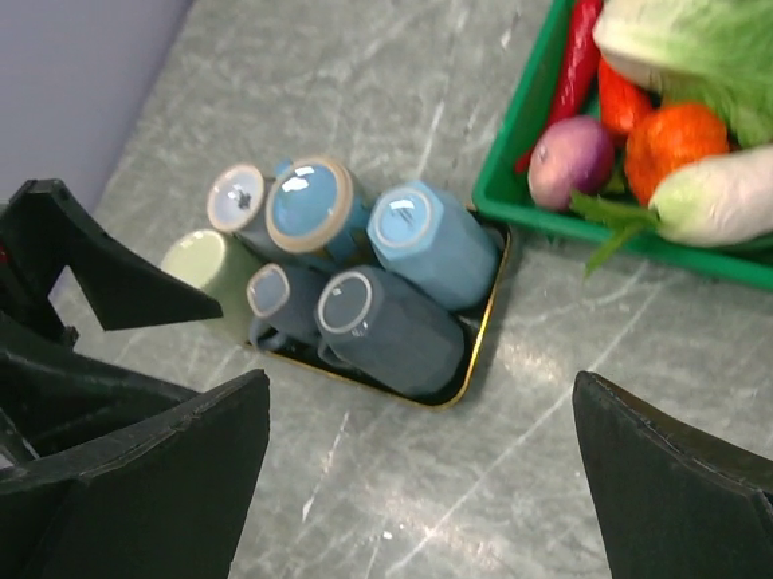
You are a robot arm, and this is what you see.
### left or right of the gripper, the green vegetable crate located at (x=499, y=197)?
Right.

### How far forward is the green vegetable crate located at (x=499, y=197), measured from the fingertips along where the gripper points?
~0.279 meters.

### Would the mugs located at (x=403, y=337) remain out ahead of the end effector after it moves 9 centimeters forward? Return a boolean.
True

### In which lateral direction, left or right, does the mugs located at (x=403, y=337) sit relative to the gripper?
Left.

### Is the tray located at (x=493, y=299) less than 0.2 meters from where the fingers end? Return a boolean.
False

